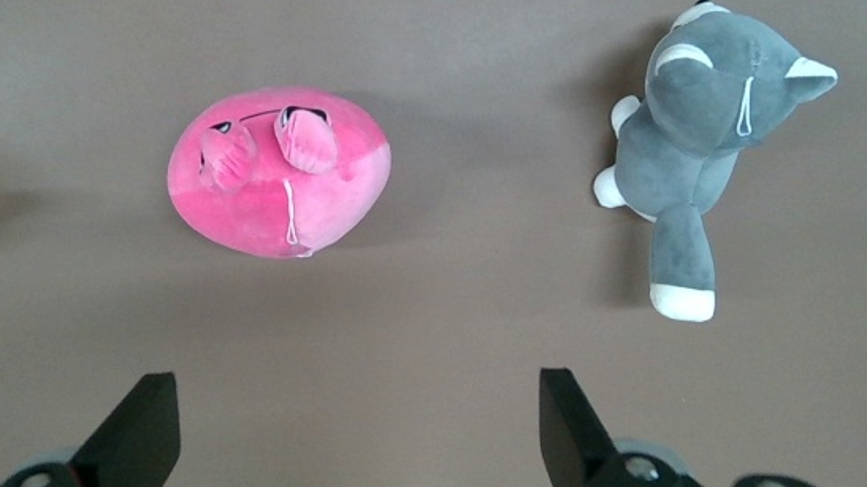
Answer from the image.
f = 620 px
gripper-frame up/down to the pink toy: Up by 1.8 centimeters
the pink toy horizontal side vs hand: Left
